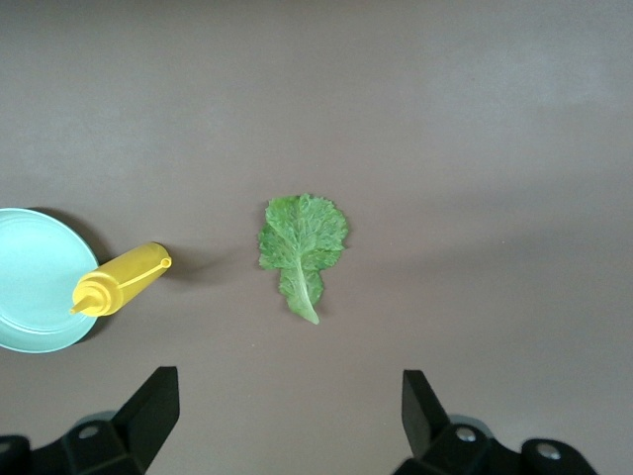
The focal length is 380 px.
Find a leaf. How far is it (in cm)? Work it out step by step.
Pixel: (304, 232)
Edge pixels: (283, 293), (316, 197)
Apparent size = √((316 − 283)² + (293 − 197)²) = 102 px
Actual size ≈ 13.7 cm
Depth = focal length × actual size / apparent size = 380 × 13.7 / 102 = 51.0 cm
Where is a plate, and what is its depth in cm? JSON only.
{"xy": [45, 257], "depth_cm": 50.7}
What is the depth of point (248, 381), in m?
0.562
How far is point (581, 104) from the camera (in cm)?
48.9
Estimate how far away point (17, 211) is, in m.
0.473
